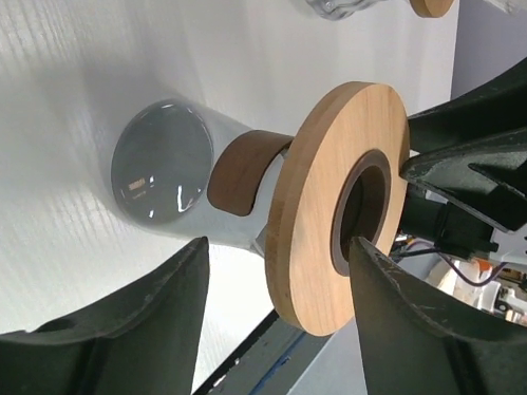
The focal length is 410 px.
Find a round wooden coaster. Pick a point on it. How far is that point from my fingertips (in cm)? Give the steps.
Where the fingertips would meet: at (279, 246), depth ≈ 14.9 cm
Round wooden coaster: at (340, 188), depth ≈ 17.2 cm
Forward = object depth - fingertip depth = 17.2 - 14.9 = 2.3 cm
Right of the fingertips ≈ 2.5 cm
Down from the fingertips ≈ -2.1 cm
Total distance = √(forward² + right² + down²) = √(2.3² + 2.5² + (-2.1)²) = 4.0 cm
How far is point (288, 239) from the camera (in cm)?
15.1
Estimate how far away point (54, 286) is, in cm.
23.0
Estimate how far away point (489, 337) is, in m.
0.063
